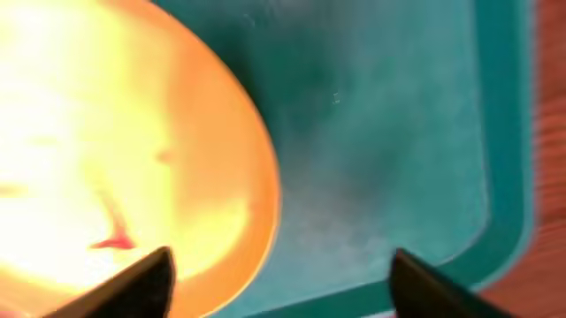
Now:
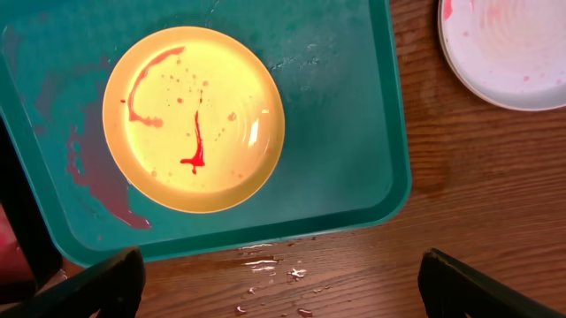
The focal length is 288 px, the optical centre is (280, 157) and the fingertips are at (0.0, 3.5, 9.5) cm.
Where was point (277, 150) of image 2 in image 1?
[269, 204]
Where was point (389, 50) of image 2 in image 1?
out of view
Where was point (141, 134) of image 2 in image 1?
out of view
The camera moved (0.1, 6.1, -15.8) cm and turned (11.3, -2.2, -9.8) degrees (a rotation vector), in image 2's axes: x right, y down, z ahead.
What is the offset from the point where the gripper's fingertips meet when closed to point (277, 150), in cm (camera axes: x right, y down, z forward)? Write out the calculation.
Same point in image 1: (269, 204)
Lens distortion: small
Without the rotation = (269, 204) rotated by (-11.3, 2.2, 9.8) degrees = (266, 263)
Parallax in y = 263 - 150 = 113 px
Pixels from centre = 263 - 157 = 106 px
Depth = (focal length * move down - pixels from centre * move ahead) / parallax = (288 * 6.1 - 106 * (-15.8)) / 113 = (1756.8 - (-1674.8)) / 113 = 3431.6 / 113 = 30.4 cm
Right of the camera = (x - centre x) * depth / focal length = (277 - 280) * 30.4 / 288 = -0.3 cm
Down from the camera = (y - centre y) * depth / focal length = (150 - 157) * 30.4 / 288 = -0.7 cm
From the fingertips = (right, down, depth) - fingertips = (-0.3, -0.7, 30.4) - (0.0, 3.5, 9.5) = (-0.3, -4.2, 20.9) cm
Would the fingertips close on that exact spot? no
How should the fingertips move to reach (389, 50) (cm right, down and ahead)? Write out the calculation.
Same point in image 1: out of view, so can't triangulate
Depth: about 26.7 cm
Right of the camera = (x - centre x) * depth / focal length = (389 - 280) * 26.7 / 288 = 10.1 cm
Down from the camera = (y - centre y) * depth / focal length = (50 - 157) * 26.7 / 288 = -9.9 cm
From the fingertips = (right, down, depth) - fingertips = (10.1, -9.9, 26.7) - (0.0, 3.5, 9.5) = (10.1, -13.4, 17.2) cm
Would the fingertips close on that exact spot? no
